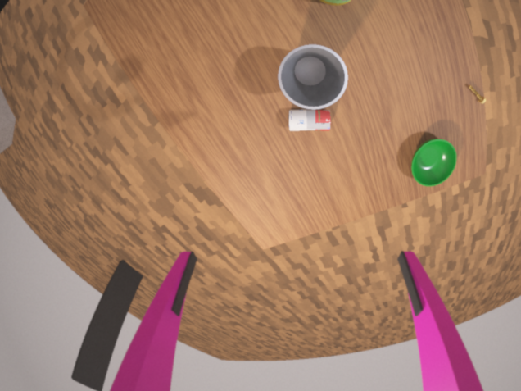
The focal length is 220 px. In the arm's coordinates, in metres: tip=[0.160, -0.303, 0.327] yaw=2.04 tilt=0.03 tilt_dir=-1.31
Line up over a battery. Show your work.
Battery: pixel (310, 120)
Where the gripper would land: (301, 103)
Error right in the image ≈ 0.012 m
Error up in the image ≈ -0.018 m
Image right, in the arm's axes = (cos(yaw), sin(yaw)) = (cos(2.04), sin(2.04)) = (-0.452, 0.892)
Image up, in the arm's axes = (-sin(yaw), cos(yaw)) = (-0.892, -0.452)
Move = error right × image right + error up × image up = 0.012 × (-0.452, 0.892) + (-0.018) × (-0.892, -0.452) = (0.011, 0.019) m
Target = tip + move = (0.160, -0.303) + (0.011, 0.019) = (0.171, -0.284) m
Length of the move = √(0.011² + 0.019²) = 0.022 m
Lined up before moving (within 0.02 m)? 0.022 ≥ 0.02, so no
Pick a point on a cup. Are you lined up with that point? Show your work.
Cup: pixel (313, 76)
Where the gripper would land: (301, 103)
Error right in the image ≈ 0.017 m
Error up in the image ≈ 0.045 m
Image right, in the arm's axes = (cos(yaw), sin(yaw)) = (cos(2.04), sin(2.04)) = (-0.452, 0.892)
Image up, in the arm's axes = (-sin(yaw), cos(yaw)) = (-0.892, -0.452)
Move = error right × image right + error up × image up = 0.017 × (-0.452, 0.892) + 0.045 × (-0.892, -0.452) = (-0.048, -0.005) m
Target = tip + move = (0.160, -0.303) + (-0.048, -0.005) = (0.112, -0.308) m
Length of the move = √((-0.048)² + (-0.005)²) = 0.048 m
Lined up (within 0.02 m)? 0.048 ≥ 0.02, so no
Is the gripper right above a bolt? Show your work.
Bolt: pixel (479, 97)
Where the gripper would land: (301, 103)
Error right in the image ≈ 0.316 m
Error up in the image ≈ 0.065 m
Image right, in the arm's axes = (cos(yaw), sin(yaw)) = (cos(2.04), sin(2.04)) = (-0.452, 0.892)
Image up, in the arm's axes = (-sin(yaw), cos(yaw)) = (-0.892, -0.452)
Move = error right × image right + error up × image up = 0.316 × (-0.452, 0.892) + 0.065 × (-0.892, -0.452) = (-0.201, 0.252) m
Target = tip + move = (0.160, -0.303) + (-0.201, 0.252) = (-0.041, -0.051) m
Length of the move = √((-0.201)² + 0.252²) = 0.322 m
Lined up (within 0.02 m)? 0.322 ≥ 0.02, so no
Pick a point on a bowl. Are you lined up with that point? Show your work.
Bowl: pixel (433, 162)
Where the gripper would land: (301, 103)
Error right in the image ≈ 0.255 m
Error up in the image ≈ -0.085 m
Image right, in the arm's axes = (cos(yaw), sin(yaw)) = (cos(2.04), sin(2.04)) = (-0.452, 0.892)
Image up, in the arm's axes = (-sin(yaw), cos(yaw)) = (-0.892, -0.452)
Move = error right × image right + error up × image up = 0.255 × (-0.452, 0.892) + (-0.085) × (-0.892, -0.452) = (-0.039, 0.266) m
Target = tip + move = (0.160, -0.303) + (-0.039, 0.266) = (0.121, -0.037) m
Length of the move = √((-0.039)² + 0.266²) = 0.269 m
Lined up (within 0.02 m)? 0.269 ≥ 0.02, so no
